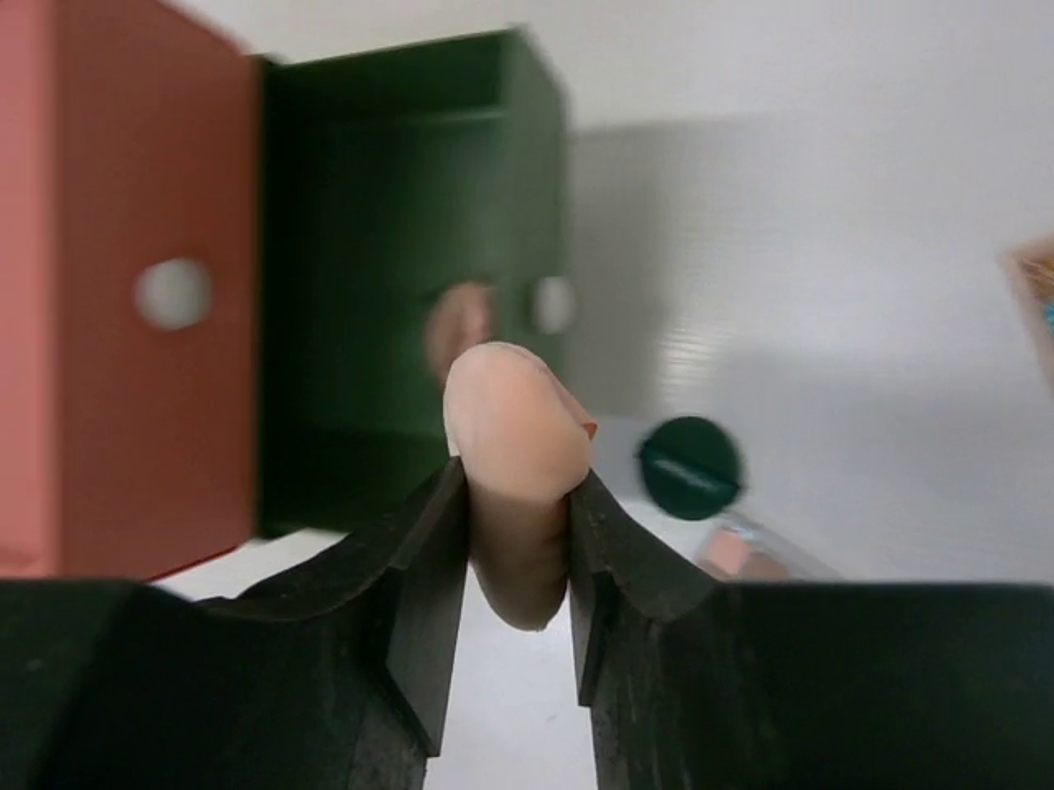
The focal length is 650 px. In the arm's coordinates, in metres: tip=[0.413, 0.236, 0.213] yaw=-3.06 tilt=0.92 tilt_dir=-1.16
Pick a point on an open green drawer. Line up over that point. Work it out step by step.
Open green drawer: pixel (414, 198)
Where the gripper would land: (516, 473)
Gap right in the image ≈ -0.104 m
Gap up in the image ≈ 0.103 m
Image right, in the arm's axes = (cos(yaw), sin(yaw)) = (cos(-3.06), sin(-3.06)) = (-0.997, -0.082)
Image up, in the arm's axes = (-sin(yaw), cos(yaw)) = (0.082, -0.997)
Move = gap right × image right + gap up × image up = -0.104 × (-0.997, -0.082) + 0.103 × (0.082, -0.997) = (0.112, -0.094) m
New position = tip + move = (0.413, 0.236) + (0.112, -0.094) = (0.525, 0.142) m
Distance to move = √(0.112² + (-0.094)²) = 0.146 m
Lined up before moving (within 0.02 m)? 0.146 ≥ 0.02, so no
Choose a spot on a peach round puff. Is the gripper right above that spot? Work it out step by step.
Peach round puff: pixel (514, 446)
Where the gripper would land: (516, 473)
Gap right in the image ≈ 0.008 m
Gap up in the image ≈ 0.008 m
Image right, in the arm's axes = (cos(yaw), sin(yaw)) = (cos(-3.06), sin(-3.06)) = (-0.997, -0.082)
Image up, in the arm's axes = (-sin(yaw), cos(yaw)) = (0.082, -0.997)
Move = gap right × image right + gap up × image up = 0.008 × (-0.997, -0.082) + 0.008 × (0.082, -0.997) = (-0.007, -0.009) m
New position = tip + move = (0.413, 0.236) + (-0.007, -0.009) = (0.406, 0.227) m
Distance to move = √((-0.007)² + (-0.009)²) = 0.011 m
Lined up (within 0.02 m)? 0.011 < 0.02, so yes
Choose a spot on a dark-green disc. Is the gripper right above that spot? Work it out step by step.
Dark-green disc: pixel (690, 463)
Where the gripper would land: (516, 473)
Gap right in the image ≈ 0.006 m
Gap up in the image ≈ -0.021 m
Image right, in the arm's axes = (cos(yaw), sin(yaw)) = (cos(-3.06), sin(-3.06)) = (-0.997, -0.082)
Image up, in the arm's axes = (-sin(yaw), cos(yaw)) = (0.082, -0.997)
Move = gap right × image right + gap up × image up = 0.006 × (-0.997, -0.082) + (-0.021) × (0.082, -0.997) = (-0.008, 0.020) m
New position = tip + move = (0.413, 0.236) + (-0.008, 0.020) = (0.405, 0.256) m
Distance to move = √((-0.008)² + 0.020²) = 0.022 m
Lined up (within 0.02 m)? 0.022 ≥ 0.02, so no
